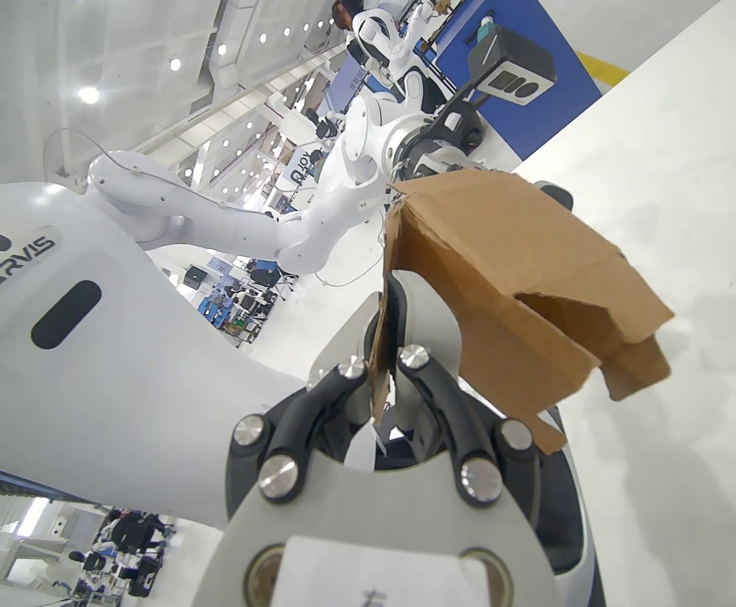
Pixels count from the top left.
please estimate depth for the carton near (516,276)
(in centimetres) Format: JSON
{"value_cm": 11}
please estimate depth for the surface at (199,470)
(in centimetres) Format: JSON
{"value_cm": 29}
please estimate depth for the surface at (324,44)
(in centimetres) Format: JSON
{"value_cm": 581}
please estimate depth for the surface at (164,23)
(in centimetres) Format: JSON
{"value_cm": 327}
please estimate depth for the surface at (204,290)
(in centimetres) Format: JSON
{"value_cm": 489}
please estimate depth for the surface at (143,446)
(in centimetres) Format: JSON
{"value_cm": 26}
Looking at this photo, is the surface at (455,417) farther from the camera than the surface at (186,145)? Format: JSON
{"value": false}
